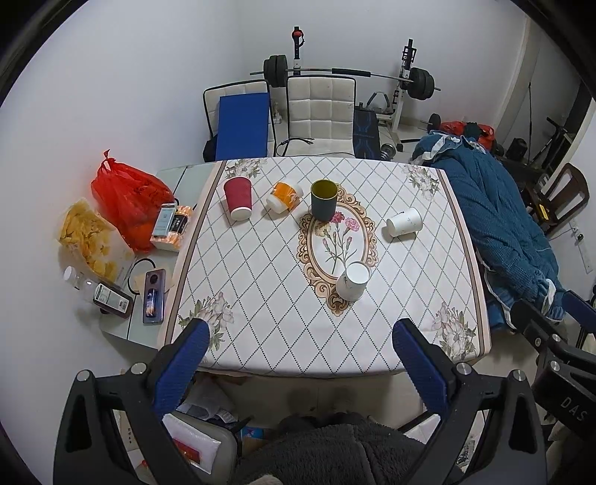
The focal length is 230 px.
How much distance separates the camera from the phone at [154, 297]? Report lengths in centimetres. Around 52.7 centimetres
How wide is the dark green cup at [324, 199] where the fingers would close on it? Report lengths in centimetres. Around 6.3 centimetres
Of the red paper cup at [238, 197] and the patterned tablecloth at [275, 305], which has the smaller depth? The patterned tablecloth
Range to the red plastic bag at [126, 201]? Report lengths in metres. Around 0.519 metres
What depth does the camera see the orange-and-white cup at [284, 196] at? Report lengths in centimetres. Around 59.9 centimetres
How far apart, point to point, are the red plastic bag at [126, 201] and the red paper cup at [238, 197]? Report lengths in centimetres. Around 34.6 centimetres
